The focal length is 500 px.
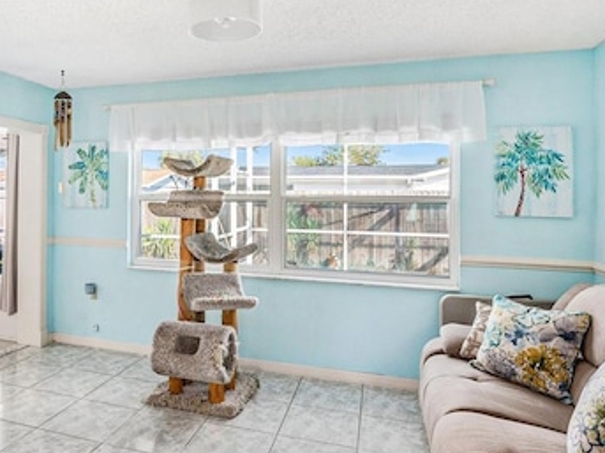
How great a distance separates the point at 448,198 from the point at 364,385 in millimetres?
1477

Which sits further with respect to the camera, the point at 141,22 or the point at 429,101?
the point at 429,101

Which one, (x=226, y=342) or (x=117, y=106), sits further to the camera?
(x=117, y=106)

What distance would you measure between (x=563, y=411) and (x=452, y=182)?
1.74 metres

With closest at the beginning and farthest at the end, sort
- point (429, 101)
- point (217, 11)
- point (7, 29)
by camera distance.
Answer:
point (217, 11), point (7, 29), point (429, 101)

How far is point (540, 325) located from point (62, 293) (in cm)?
368

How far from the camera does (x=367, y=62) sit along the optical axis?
3739mm

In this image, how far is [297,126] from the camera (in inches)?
151

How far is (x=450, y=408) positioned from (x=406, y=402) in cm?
129

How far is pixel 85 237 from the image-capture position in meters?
4.26

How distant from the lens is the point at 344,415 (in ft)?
10.8

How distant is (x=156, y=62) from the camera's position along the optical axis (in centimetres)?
349

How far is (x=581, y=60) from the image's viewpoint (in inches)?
142

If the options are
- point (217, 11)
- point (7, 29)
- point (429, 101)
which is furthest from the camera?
point (429, 101)

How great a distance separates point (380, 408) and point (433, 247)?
120 centimetres

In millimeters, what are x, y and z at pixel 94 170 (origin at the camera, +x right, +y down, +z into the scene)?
(-1856, -503, 4185)

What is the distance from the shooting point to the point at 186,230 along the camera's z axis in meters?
3.38

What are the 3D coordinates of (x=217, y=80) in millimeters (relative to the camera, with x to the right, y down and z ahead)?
(-701, -1201, 3980)

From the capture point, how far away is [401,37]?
3.21 metres

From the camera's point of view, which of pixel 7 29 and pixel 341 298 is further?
pixel 341 298

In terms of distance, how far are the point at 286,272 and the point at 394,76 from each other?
5.45ft

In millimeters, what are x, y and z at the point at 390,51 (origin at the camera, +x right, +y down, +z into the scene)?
(569, -1189, 3500)

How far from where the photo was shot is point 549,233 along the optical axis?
370cm
